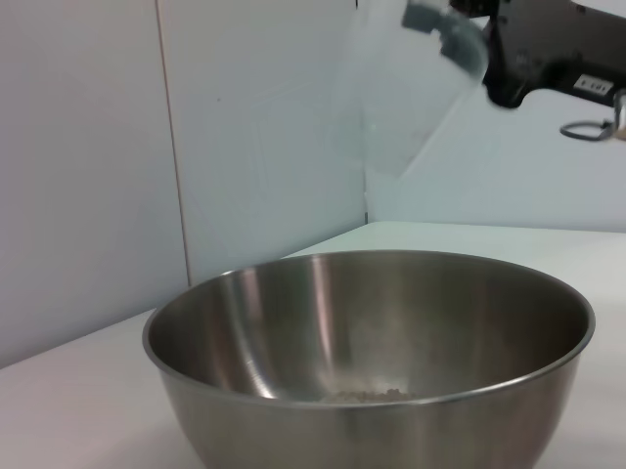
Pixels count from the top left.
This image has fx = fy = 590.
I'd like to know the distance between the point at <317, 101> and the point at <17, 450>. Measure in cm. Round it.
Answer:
63 cm.
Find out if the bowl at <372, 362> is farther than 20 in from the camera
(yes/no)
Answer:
No.
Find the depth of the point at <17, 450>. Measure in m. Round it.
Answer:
0.36 m.
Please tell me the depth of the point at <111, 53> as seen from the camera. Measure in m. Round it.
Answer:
0.58 m.
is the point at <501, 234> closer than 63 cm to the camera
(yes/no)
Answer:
No.
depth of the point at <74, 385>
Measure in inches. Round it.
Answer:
18 in.
